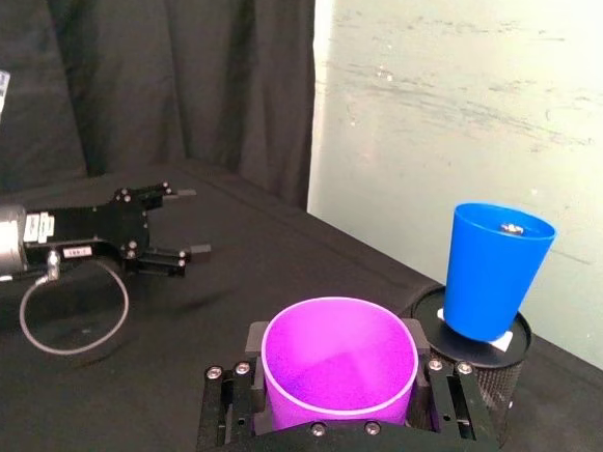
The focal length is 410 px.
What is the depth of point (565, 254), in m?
0.666
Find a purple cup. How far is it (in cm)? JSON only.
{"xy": [338, 356], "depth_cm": 16.5}
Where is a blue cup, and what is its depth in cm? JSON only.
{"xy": [499, 244], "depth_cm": 24.5}
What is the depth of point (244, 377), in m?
0.137
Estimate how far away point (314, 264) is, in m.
0.537
